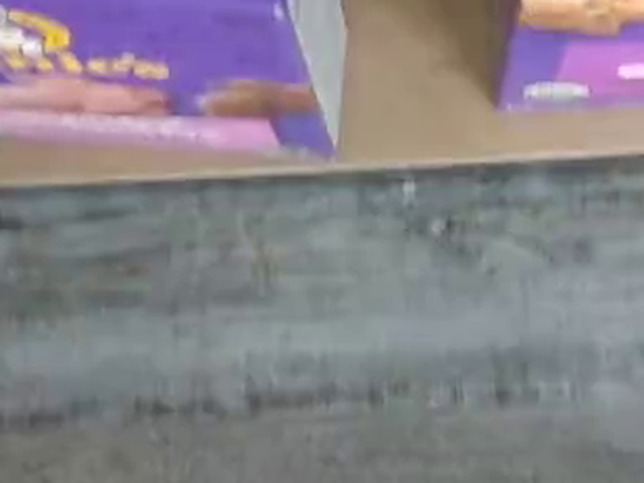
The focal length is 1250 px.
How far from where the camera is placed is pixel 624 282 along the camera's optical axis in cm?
50.2

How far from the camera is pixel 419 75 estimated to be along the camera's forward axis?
450 mm

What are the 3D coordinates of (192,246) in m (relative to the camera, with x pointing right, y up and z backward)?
(-0.054, -0.002, -0.520)

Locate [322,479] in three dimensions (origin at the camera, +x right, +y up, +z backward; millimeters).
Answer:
(0, -96, -501)

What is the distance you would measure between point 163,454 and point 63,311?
0.241 ft

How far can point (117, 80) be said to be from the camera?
32.3 cm

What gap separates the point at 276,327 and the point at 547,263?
11.2 centimetres

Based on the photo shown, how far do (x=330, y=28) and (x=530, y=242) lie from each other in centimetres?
16.8

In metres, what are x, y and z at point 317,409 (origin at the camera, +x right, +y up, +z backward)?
(-0.002, -0.068, -0.505)

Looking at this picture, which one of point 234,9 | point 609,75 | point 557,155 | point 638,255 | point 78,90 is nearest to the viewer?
point 234,9

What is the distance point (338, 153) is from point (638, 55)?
118 millimetres

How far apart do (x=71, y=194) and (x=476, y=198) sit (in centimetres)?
16.8

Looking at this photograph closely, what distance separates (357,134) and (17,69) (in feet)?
0.526

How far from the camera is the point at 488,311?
505 mm

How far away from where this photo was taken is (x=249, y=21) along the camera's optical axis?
26.2cm

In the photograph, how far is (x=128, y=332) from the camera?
0.518 meters

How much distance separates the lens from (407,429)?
501 mm

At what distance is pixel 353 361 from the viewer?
1.663 ft

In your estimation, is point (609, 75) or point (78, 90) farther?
point (609, 75)

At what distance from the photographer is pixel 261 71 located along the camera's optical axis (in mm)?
308

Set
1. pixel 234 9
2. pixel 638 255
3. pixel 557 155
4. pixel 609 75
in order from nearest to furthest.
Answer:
pixel 234 9 → pixel 609 75 → pixel 557 155 → pixel 638 255

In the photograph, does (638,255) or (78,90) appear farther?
(638,255)
